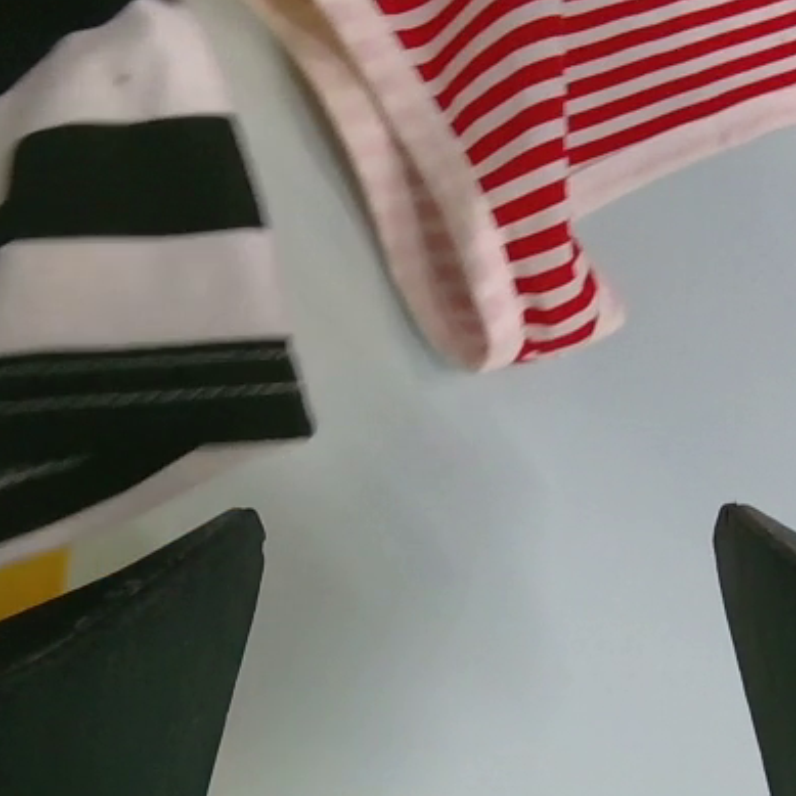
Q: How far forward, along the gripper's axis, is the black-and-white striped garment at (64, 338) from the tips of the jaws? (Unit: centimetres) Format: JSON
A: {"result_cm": 1.5}
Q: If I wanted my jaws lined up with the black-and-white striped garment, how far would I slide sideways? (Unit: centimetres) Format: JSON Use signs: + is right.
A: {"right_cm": -7.0}
